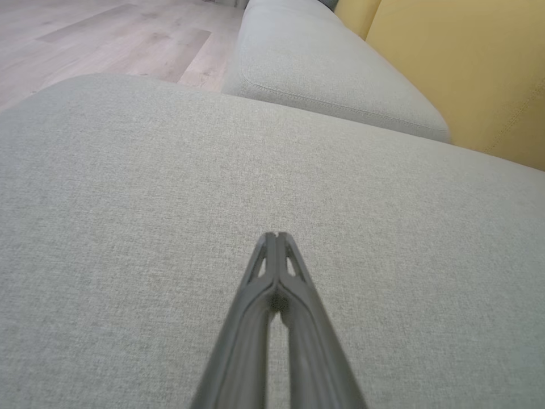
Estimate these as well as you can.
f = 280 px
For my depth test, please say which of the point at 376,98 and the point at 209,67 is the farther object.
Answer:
point at 209,67
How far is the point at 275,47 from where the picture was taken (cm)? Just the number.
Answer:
73.0
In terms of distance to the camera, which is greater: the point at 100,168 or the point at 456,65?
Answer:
point at 456,65
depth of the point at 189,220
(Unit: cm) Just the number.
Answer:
21.3
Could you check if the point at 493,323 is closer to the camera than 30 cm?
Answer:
Yes.
